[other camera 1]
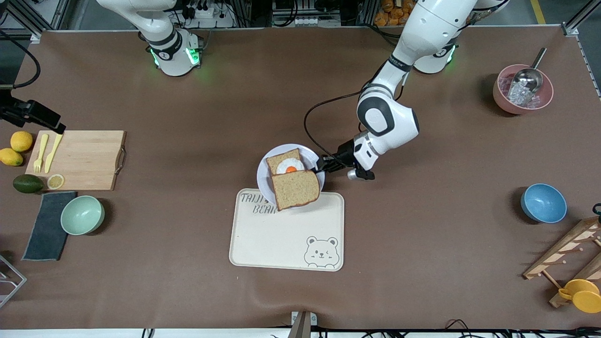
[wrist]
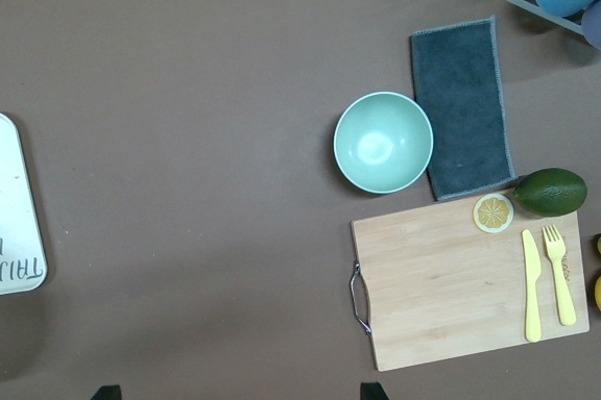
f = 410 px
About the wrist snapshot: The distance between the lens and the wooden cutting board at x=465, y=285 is 600 mm.
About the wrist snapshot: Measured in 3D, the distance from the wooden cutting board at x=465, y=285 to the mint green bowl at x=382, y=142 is 245 mm.
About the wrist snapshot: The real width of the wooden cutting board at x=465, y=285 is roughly 325 mm.
